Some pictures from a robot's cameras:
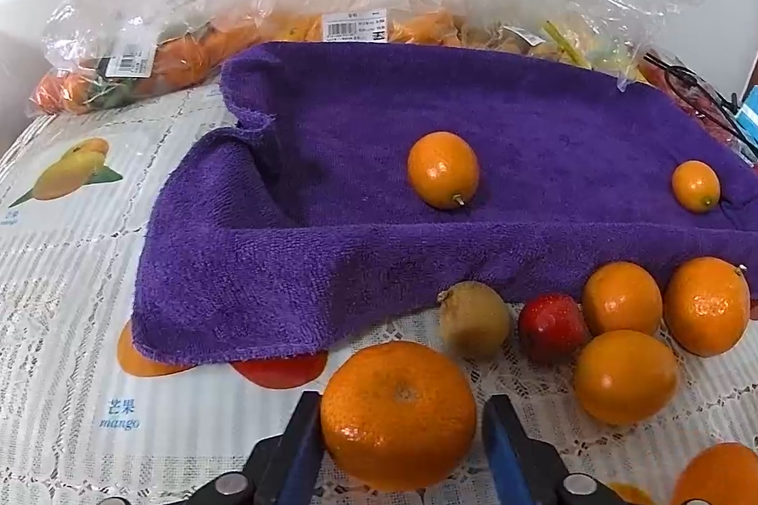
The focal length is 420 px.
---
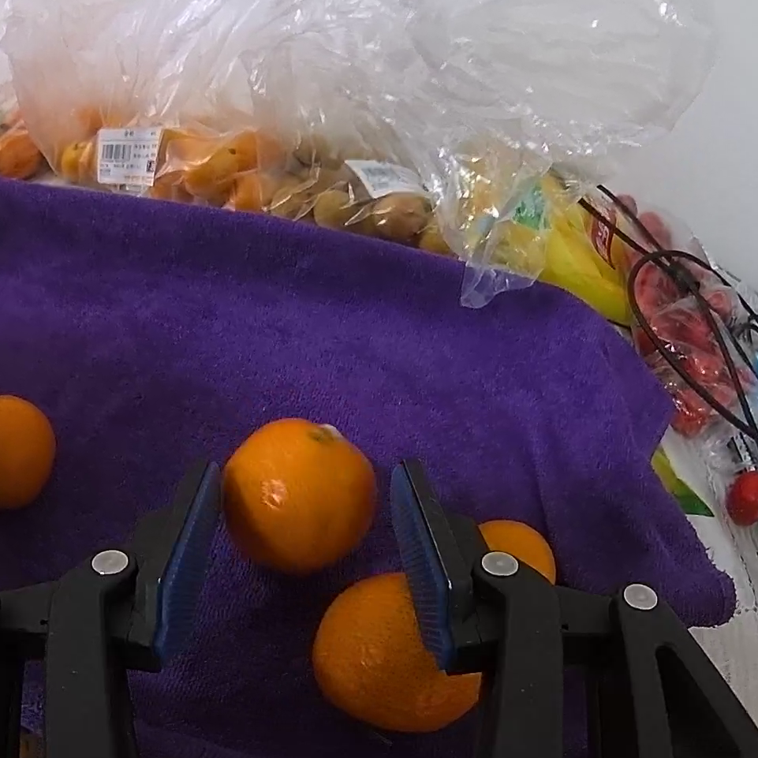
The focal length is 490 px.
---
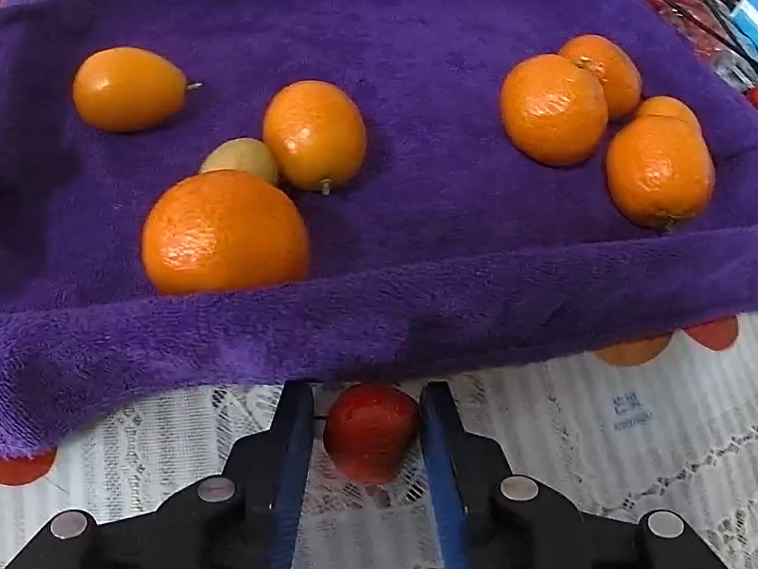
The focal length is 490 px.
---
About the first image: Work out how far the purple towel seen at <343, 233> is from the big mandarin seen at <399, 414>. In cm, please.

5.4

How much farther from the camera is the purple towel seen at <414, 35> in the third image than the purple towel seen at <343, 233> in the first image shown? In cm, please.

10.2

